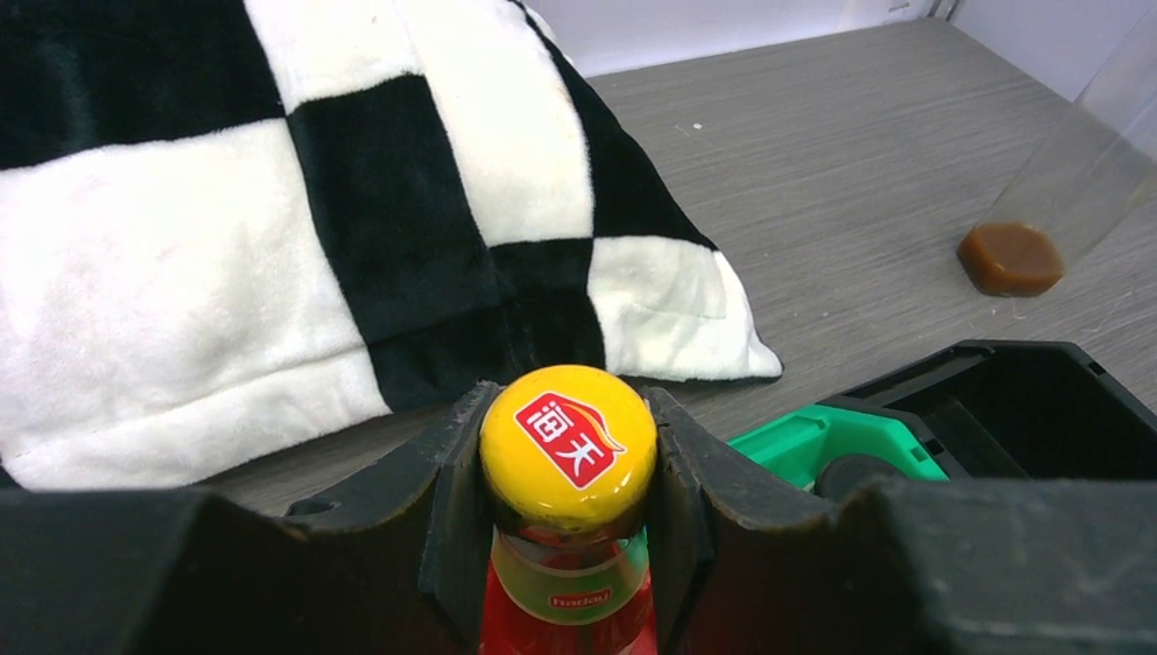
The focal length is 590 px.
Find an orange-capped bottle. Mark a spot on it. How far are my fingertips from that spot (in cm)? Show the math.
Where the fingertips would meet: pixel (568, 402), depth ≈ 14.9 cm
Orange-capped bottle: pixel (568, 440), depth ≈ 10.4 cm
Ahead = object depth - fingertip depth = 10.4 - 14.9 = -4.5 cm
Right of the fingertips ≈ 0.1 cm
Down from the fingertips ≈ 0.1 cm
Distance = sqrt(ahead^2 + right^2 + down^2) = sqrt((-4.5)^2 + 0.1^2 + 0.1^2) = 4.5 cm
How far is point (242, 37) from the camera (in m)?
0.24
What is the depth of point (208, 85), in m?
0.23
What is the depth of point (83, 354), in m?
0.23
